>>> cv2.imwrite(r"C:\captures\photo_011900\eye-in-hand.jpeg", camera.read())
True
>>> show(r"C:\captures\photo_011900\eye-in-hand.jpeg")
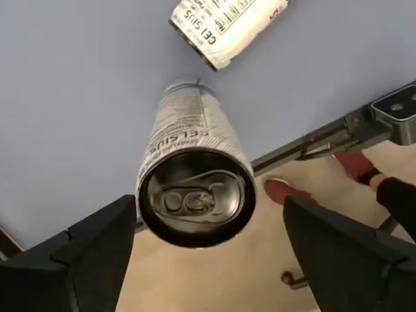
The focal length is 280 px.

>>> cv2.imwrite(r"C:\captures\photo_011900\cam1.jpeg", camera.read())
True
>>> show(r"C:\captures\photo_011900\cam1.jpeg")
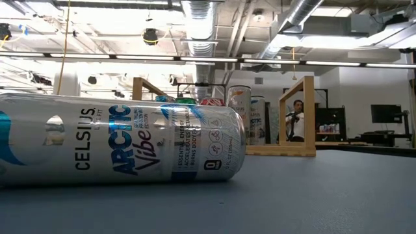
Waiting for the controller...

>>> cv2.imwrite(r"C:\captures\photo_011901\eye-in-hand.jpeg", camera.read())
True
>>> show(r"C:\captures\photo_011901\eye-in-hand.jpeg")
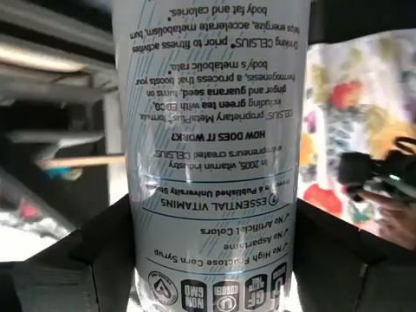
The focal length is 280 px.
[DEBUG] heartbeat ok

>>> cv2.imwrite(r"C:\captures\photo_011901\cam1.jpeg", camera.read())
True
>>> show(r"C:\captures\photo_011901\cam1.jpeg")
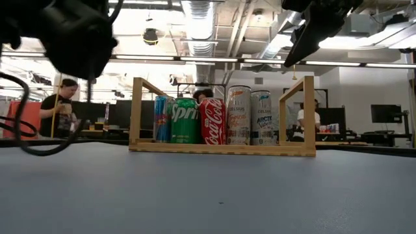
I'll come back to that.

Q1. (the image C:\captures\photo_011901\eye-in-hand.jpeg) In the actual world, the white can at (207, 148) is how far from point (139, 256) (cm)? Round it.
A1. 4 centimetres

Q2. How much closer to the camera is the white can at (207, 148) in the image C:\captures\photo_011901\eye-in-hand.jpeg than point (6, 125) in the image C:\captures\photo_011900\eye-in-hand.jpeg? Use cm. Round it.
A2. 17 centimetres

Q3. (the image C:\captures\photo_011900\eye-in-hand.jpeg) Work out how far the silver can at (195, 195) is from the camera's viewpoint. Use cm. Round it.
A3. 12 centimetres

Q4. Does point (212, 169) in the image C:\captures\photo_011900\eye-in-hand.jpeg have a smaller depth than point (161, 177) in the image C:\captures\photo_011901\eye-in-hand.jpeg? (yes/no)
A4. no

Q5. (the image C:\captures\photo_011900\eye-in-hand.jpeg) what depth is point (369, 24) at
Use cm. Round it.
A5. 25 centimetres

